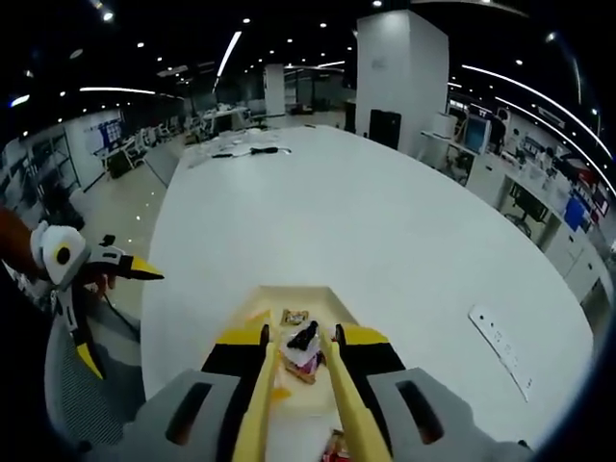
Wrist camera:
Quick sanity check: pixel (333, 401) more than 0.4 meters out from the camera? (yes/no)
No.
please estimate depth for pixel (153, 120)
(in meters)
Maybe 4.146 meters.
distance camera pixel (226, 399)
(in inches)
Approximately 1.7 inches.
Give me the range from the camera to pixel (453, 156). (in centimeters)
Pixel (453, 156) sits about 263.9 centimeters away.
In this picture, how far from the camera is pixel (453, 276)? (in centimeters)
That's 34.9 centimeters.
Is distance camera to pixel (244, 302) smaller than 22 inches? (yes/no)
Yes.
